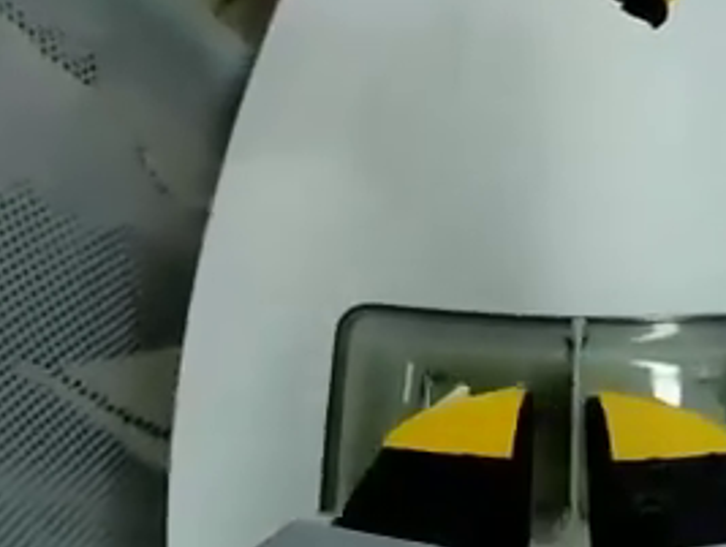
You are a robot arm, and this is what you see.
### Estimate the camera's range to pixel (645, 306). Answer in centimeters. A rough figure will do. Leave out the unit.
16

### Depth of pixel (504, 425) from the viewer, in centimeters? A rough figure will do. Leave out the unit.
10

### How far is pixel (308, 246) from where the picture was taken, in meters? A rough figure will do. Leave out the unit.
0.20

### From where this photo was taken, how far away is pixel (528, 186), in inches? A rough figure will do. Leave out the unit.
7

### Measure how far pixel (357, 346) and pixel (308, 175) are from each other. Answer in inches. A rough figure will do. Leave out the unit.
4

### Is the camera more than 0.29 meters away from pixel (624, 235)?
nope

